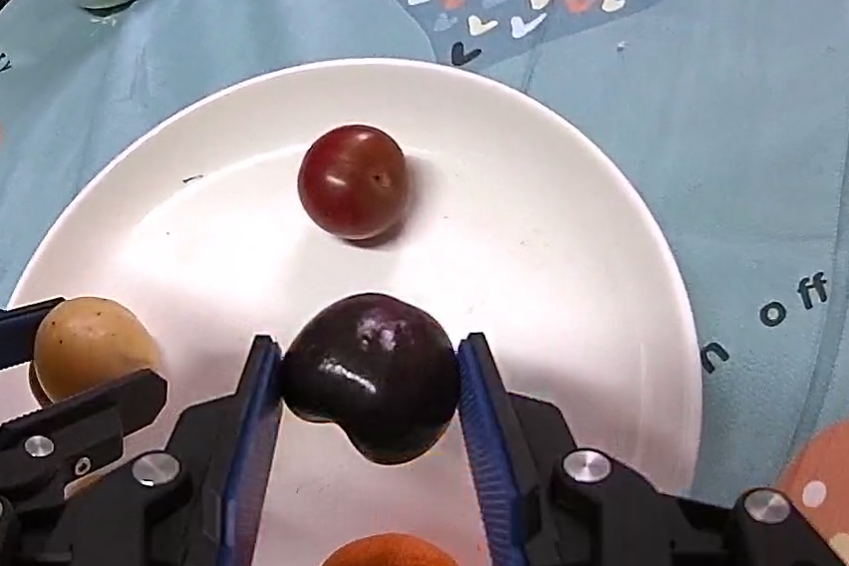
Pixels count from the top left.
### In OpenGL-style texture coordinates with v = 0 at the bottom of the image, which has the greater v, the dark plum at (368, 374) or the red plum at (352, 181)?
the red plum

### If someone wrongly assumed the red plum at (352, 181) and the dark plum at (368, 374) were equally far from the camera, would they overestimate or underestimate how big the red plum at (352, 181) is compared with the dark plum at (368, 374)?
underestimate

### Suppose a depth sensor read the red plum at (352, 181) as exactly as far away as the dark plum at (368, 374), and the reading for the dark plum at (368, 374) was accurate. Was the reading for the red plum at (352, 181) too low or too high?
too low

